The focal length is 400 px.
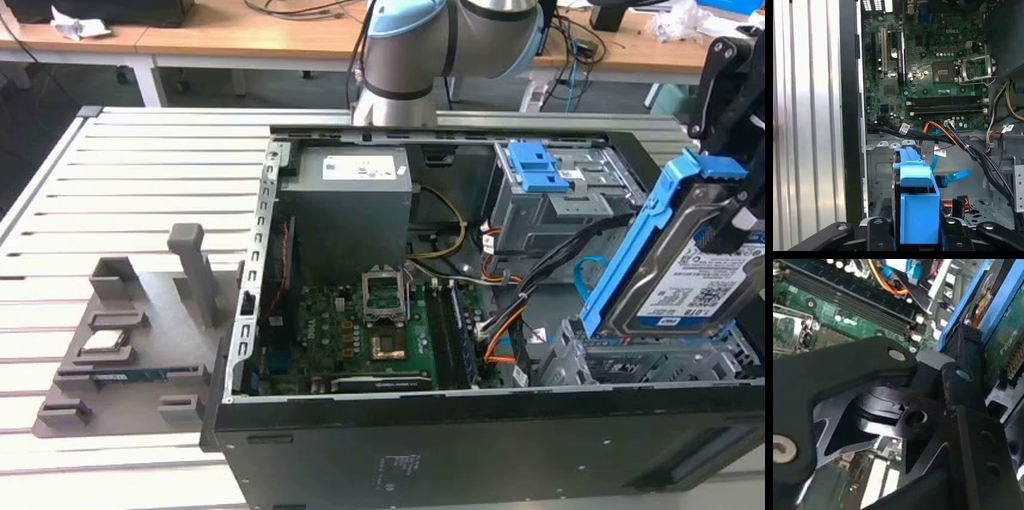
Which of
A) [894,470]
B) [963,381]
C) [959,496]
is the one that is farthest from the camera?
[894,470]

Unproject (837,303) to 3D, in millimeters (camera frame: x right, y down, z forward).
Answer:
(-59, -81, 419)

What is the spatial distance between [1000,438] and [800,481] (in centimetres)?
4.4

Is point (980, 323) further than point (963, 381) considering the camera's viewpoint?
Yes

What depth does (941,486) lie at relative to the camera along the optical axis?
0.08 metres

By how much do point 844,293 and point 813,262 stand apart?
40 mm

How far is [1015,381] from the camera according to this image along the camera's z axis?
125 millimetres

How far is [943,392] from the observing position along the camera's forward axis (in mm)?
112

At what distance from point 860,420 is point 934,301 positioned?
7.35 inches

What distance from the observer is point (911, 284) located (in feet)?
1.10

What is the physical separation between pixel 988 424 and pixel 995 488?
0.84 inches

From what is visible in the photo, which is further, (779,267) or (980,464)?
(779,267)

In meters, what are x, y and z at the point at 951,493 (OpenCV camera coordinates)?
(0.010, 0.021, 0.078)

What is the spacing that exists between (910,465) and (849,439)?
1.7cm

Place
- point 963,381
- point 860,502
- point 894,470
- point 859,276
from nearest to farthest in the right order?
point 963,381
point 859,276
point 860,502
point 894,470

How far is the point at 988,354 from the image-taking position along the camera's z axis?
0.463 ft

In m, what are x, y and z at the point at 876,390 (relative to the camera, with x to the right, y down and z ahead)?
(-0.005, 0.002, 0.107)

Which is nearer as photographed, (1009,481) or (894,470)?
(1009,481)

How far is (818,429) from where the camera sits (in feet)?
0.32

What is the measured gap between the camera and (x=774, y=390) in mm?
84

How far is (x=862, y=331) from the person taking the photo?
440 mm

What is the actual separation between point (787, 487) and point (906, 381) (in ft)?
0.17

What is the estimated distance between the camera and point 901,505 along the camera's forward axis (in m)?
0.07
